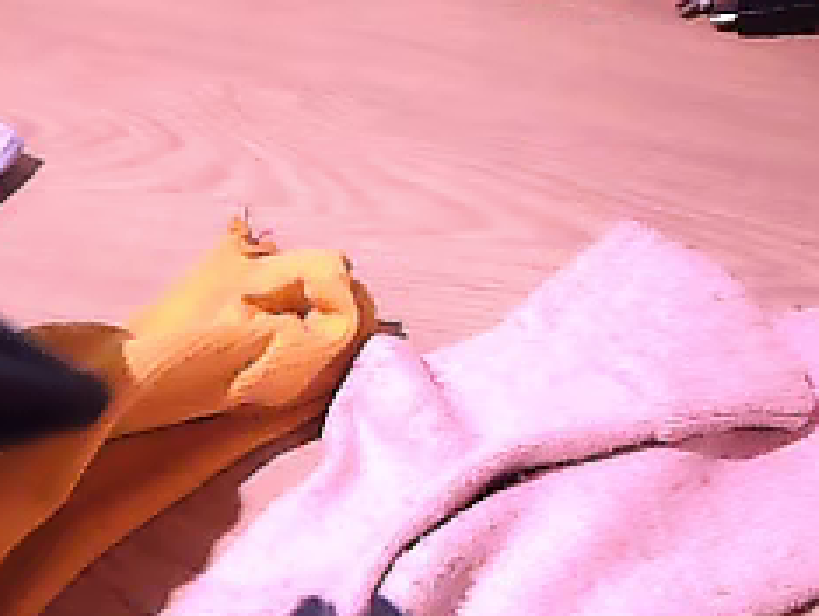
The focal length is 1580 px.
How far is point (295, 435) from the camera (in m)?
0.474
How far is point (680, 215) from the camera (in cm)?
51.2
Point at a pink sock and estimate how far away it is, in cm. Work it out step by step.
Pixel: (642, 348)
Edge pixels: (175, 596), (746, 299)
Span in pixels = sqrt((746 - 175)^2 + (596 - 299)^2) = 644 px
Physical span: about 17.7 cm
Depth = focal length * physical span / span in pixels = 1580 * 17.7 / 644 = 43.4 cm
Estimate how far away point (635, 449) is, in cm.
41.2
